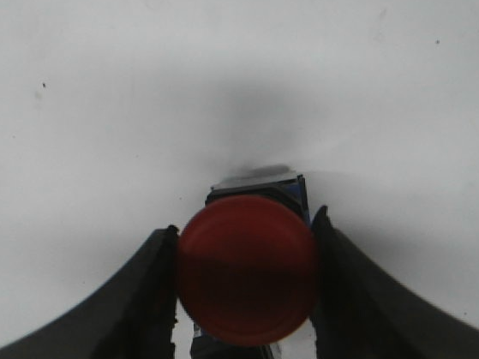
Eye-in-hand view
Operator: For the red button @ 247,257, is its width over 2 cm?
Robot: Yes
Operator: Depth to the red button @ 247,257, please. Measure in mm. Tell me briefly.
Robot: The red button @ 247,257 has a depth from the camera of 109 mm.
